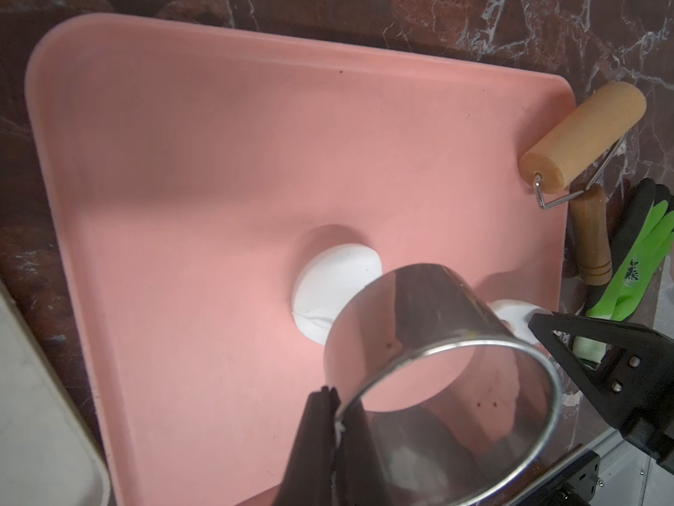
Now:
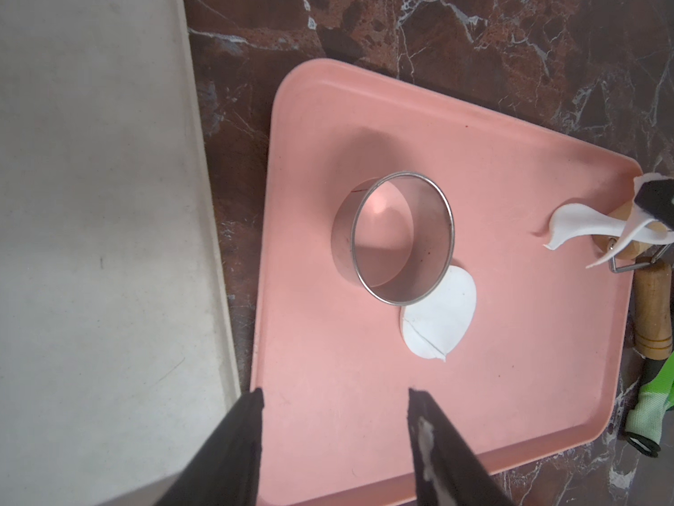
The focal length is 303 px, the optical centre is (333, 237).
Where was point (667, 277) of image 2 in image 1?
[601, 202]
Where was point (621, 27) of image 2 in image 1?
out of view
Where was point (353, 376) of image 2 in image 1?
[246, 382]
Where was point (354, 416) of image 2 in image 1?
[258, 420]
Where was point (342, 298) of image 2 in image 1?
[211, 306]
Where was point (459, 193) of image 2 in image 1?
[345, 156]
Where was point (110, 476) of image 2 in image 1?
out of view
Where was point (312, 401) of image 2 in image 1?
[200, 420]
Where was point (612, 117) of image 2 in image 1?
[535, 29]
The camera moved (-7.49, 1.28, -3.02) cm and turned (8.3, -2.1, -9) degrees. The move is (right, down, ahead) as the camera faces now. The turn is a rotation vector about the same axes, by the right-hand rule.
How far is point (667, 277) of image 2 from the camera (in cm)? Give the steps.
Same point in image 1: (601, 202)
Lens distortion: small
With the camera's turn undone = (601, 202) rotated by (-8.3, 2.1, 9) degrees = (621, 290)
Disparity in x = 621 - 667 = -46 px
Pixels from centre = 621 - 333 = 288 px
Depth = (focal length * move right - pixels from centre * move ahead) / disparity = (303 * (-7.49) - 288 * (-3.02)) / (-46) = (-2269.47 - (-869.76)) / (-46) = -1399.71 / (-46) = 30.4 cm
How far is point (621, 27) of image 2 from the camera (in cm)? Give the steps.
Same point in image 1: out of view, so can't triangulate
Depth by eye ~ 29.2 cm
